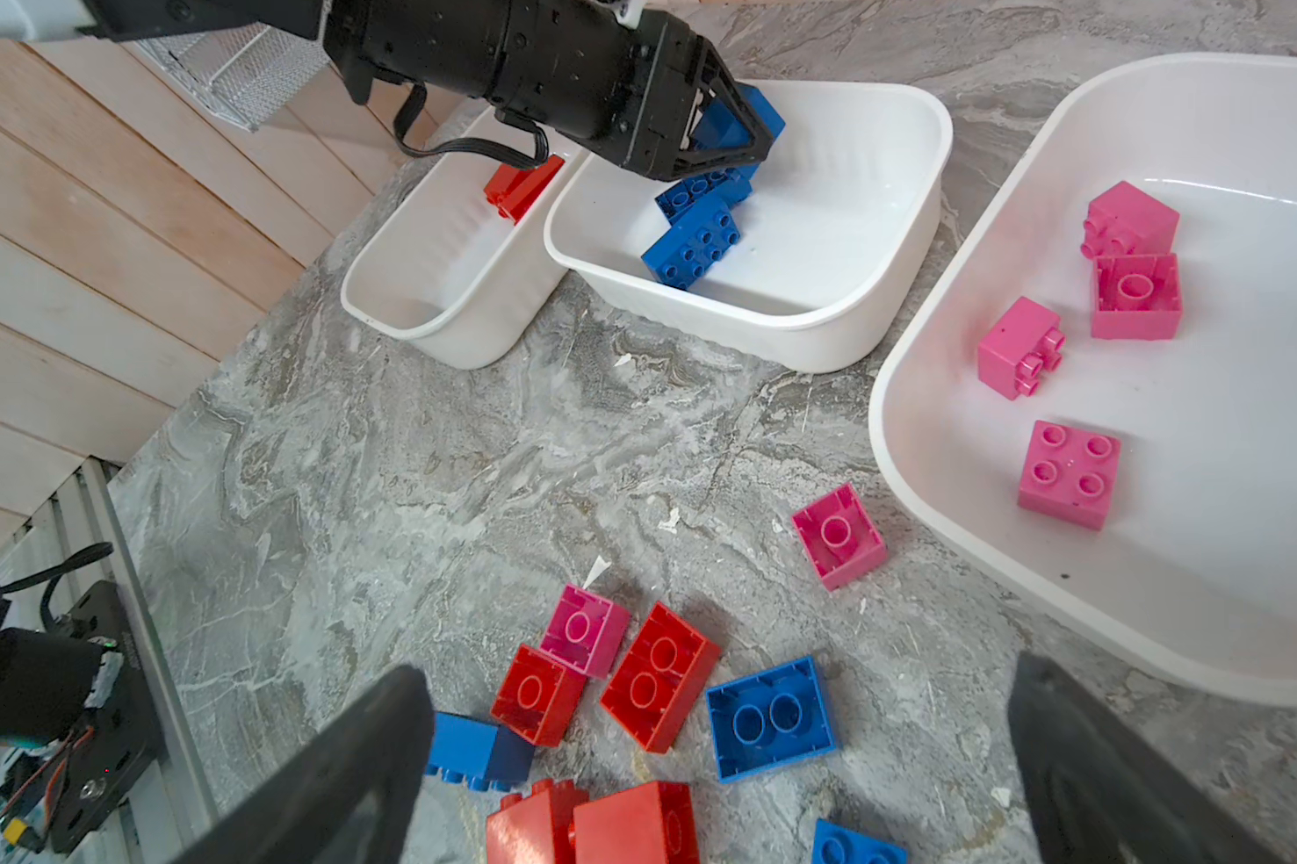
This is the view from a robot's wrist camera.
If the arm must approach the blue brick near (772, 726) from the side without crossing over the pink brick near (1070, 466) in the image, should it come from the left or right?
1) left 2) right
1) left
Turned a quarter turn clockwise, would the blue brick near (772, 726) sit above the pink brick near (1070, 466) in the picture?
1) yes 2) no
1) yes
